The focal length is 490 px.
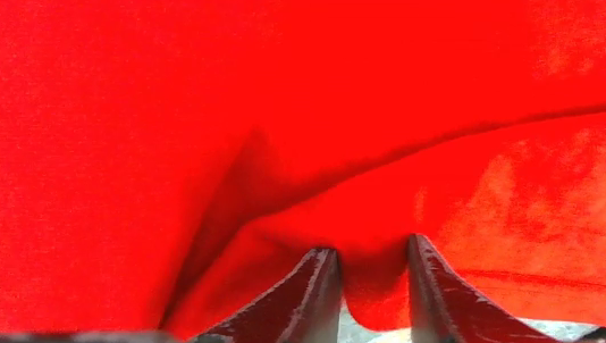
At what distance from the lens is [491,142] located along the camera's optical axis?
15.6 centimetres

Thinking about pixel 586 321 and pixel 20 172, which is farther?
pixel 586 321

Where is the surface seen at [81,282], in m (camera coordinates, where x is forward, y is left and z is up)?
(0.154, 0.064, -0.033)

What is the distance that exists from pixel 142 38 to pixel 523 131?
121 millimetres

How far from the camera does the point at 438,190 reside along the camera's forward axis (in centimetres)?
15.4

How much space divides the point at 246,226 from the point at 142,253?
0.102ft

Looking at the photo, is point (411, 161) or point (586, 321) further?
point (586, 321)

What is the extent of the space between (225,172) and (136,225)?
0.097 ft

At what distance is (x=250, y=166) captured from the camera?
6.20 inches

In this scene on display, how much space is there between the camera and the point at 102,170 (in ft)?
0.500

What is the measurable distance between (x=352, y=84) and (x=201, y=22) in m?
0.047

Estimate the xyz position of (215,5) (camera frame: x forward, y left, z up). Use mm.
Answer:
(148, 25, 48)

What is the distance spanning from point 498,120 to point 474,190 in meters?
0.026

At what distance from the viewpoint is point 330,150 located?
0.514 ft

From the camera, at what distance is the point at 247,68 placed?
6.00 inches

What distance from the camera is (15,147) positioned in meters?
0.151

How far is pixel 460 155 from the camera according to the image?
15.5 cm

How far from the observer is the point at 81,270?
6.06 inches

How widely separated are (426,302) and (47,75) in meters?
0.121

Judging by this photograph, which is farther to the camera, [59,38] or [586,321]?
[586,321]

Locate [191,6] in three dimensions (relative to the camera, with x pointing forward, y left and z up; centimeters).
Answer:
(14.8, 3.1, 4.7)
